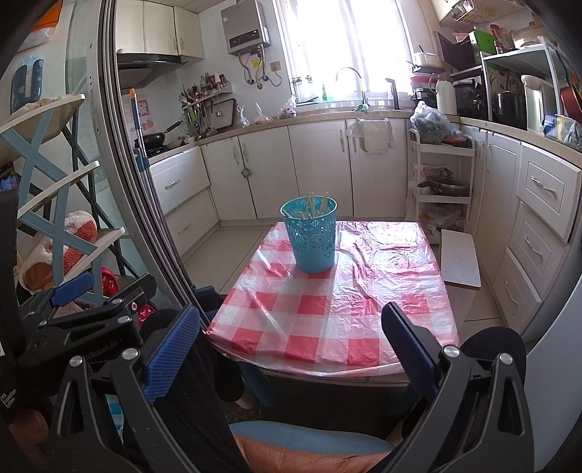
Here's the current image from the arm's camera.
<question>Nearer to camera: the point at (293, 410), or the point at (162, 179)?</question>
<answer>the point at (293, 410)</answer>
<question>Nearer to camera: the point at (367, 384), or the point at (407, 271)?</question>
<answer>the point at (407, 271)</answer>
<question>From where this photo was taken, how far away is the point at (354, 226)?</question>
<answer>70.3 centimeters</answer>
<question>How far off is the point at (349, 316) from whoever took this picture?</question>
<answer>41.0 centimeters</answer>
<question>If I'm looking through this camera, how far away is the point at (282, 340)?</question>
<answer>38.6 centimeters</answer>
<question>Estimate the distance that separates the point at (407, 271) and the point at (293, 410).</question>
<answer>58.2 centimeters</answer>
